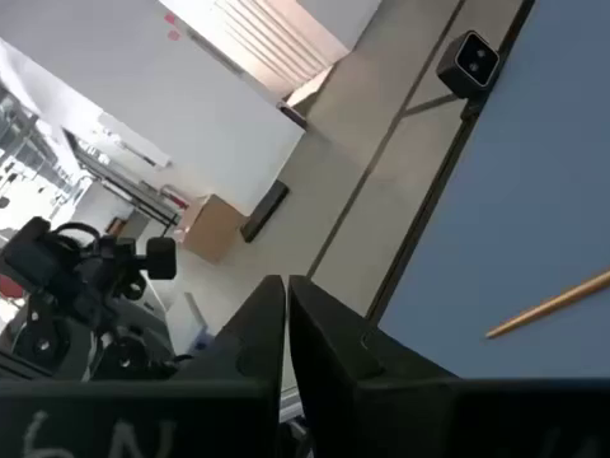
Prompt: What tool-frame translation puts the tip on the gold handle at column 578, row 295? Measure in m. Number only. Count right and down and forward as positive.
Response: +0.171, +0.061, +0.105

